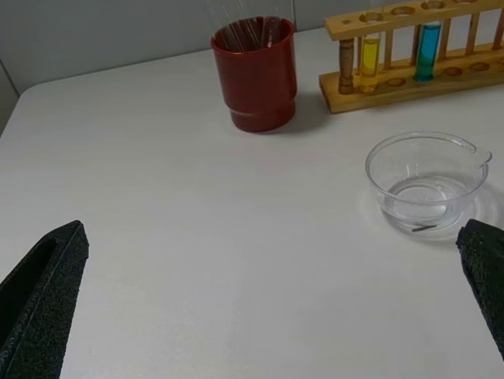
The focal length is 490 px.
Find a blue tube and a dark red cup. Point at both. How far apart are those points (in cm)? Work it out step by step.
Blue tube: at (429, 29), depth: about 46.1 cm
Dark red cup: at (258, 73), depth: about 46.0 cm
Difference across the image: about 16.8 cm
Depth difference = 46.1 - 46.0 = 0.1 cm
Total distance = sqrt(difference across the image^2 + depth difference^2) = sqrt(16.8^2 + 0.1^2) = 16.8 cm
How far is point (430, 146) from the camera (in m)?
0.415
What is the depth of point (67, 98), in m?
0.636
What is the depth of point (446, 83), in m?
0.489
